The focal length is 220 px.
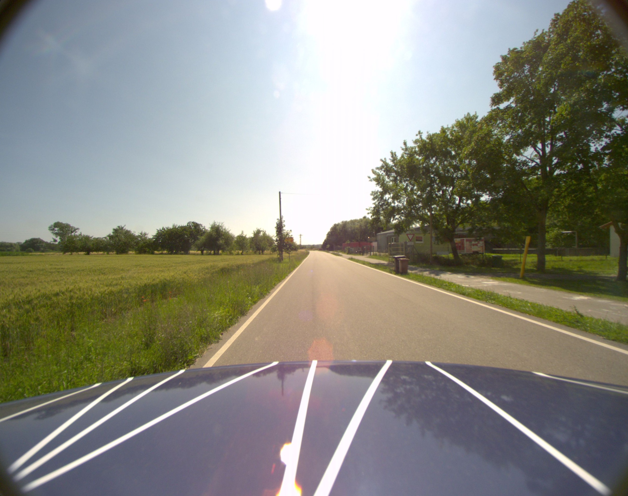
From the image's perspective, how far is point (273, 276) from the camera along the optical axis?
388 inches

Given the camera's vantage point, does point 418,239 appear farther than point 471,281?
Yes

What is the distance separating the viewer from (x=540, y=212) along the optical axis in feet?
41.5

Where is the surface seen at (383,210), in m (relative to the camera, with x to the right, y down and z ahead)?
(6.91, -4.07, 22.31)

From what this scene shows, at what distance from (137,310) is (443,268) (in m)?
18.4

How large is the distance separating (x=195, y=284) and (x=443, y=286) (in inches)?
366

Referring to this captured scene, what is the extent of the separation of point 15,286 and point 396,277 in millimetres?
15404

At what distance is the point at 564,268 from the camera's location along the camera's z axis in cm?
1715

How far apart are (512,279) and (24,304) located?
16461 mm

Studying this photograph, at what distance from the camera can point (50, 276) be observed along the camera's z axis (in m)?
11.0

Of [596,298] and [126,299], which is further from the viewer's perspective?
[596,298]

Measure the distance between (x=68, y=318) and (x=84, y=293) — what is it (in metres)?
1.72

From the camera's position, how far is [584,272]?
50.2 feet

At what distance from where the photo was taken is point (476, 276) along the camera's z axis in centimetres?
1176

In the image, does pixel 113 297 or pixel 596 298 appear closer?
pixel 113 297

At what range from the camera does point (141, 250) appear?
2404 inches

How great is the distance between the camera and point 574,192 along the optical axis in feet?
35.3

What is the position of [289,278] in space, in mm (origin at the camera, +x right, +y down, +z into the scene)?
(-1492, 1608, 12673)

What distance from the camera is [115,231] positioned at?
59150 millimetres

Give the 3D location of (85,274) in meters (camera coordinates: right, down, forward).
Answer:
(-13.35, 1.40, 12.83)

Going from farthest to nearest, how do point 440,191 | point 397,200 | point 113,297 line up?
point 397,200
point 440,191
point 113,297

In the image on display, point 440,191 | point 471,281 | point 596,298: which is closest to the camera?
point 596,298

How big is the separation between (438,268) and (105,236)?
79801 mm
